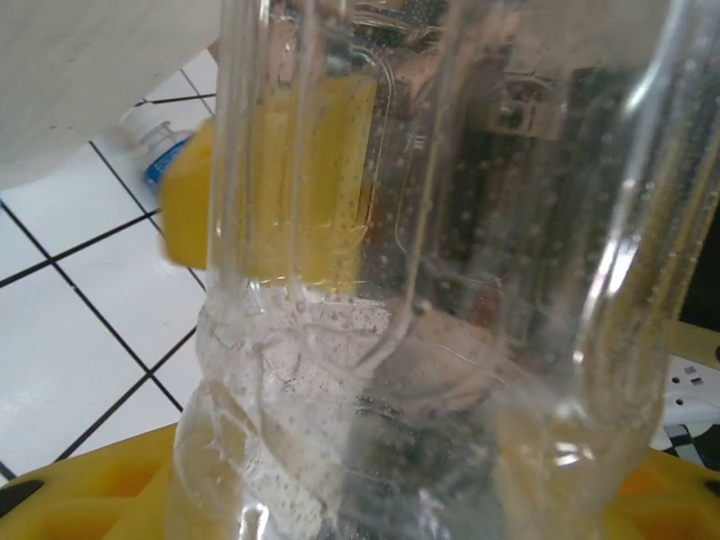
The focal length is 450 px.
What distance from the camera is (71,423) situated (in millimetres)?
260

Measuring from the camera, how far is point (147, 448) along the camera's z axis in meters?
0.074

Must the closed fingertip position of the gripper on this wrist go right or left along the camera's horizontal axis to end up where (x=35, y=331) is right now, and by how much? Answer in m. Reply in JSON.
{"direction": "left", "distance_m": 0.196}

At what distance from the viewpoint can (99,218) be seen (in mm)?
339

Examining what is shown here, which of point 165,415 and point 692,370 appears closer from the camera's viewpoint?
point 165,415

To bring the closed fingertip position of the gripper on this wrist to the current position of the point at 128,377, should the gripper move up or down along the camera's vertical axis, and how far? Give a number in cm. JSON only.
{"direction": "down", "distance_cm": 3.8}

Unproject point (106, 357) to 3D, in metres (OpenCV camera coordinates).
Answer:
(-0.168, 0.057, 0.295)

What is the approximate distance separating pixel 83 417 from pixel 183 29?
0.747 ft

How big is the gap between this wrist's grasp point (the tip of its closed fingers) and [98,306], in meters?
0.280

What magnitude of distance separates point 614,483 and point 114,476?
77mm

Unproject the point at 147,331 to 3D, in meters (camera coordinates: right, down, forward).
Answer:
(-0.157, 0.044, 0.331)

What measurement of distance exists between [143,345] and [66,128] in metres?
0.153

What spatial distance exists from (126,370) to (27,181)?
144 millimetres

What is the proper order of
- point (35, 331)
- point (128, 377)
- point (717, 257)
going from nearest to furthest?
point (717, 257) < point (35, 331) < point (128, 377)

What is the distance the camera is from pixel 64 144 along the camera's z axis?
273 mm

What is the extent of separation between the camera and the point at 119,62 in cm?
21.6

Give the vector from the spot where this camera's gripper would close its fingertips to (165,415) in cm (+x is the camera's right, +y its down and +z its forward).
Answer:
(-13.7, 6.7, 21.9)

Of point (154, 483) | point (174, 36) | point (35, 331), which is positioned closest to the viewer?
point (154, 483)

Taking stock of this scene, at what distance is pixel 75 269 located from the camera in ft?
1.001

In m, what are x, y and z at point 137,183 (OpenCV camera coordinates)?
(-0.193, -0.078, 0.388)

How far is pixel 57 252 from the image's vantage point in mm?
299

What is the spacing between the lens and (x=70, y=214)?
12.57 inches

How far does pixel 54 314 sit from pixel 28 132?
0.366 ft

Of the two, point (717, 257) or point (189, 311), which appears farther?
point (189, 311)

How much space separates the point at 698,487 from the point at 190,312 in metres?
0.364

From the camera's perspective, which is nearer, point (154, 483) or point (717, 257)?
point (154, 483)

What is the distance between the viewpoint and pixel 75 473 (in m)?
0.065
